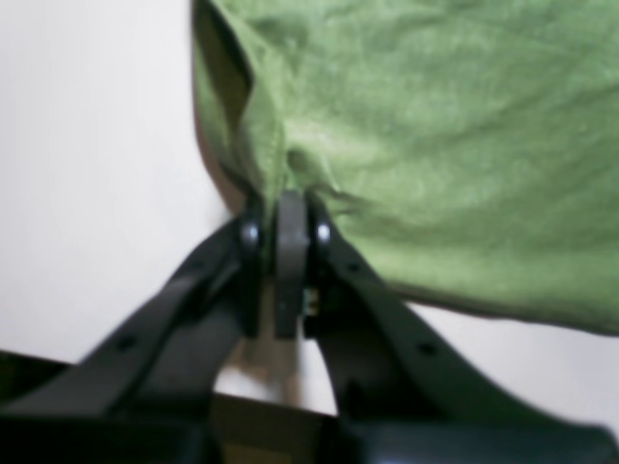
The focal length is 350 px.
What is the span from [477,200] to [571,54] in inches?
2.35

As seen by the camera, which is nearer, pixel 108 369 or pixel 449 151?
pixel 108 369

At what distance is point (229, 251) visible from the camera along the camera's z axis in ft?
0.292

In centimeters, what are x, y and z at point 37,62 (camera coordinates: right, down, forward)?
(-8.4, -5.3, 10.0)

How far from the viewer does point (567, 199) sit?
134mm

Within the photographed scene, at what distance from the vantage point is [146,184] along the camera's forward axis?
4.17 inches

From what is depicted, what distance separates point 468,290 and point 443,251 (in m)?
0.016

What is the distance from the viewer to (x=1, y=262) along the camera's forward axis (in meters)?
0.101

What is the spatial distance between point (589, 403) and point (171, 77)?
0.599 ft

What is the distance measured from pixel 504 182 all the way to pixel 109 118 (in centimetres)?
13.6

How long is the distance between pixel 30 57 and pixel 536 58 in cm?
16.7

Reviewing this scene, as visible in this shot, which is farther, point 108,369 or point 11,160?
point 11,160

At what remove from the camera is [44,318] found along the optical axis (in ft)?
0.340

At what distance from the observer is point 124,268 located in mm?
106

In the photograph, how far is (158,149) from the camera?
0.348 feet

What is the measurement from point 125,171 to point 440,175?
0.107 metres

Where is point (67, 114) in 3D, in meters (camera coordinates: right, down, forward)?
(-0.075, -0.037, 0.102)

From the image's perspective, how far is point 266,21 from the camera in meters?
0.111

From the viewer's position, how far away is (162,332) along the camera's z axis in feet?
0.199

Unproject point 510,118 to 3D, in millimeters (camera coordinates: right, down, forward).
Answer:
(71, -41, 133)
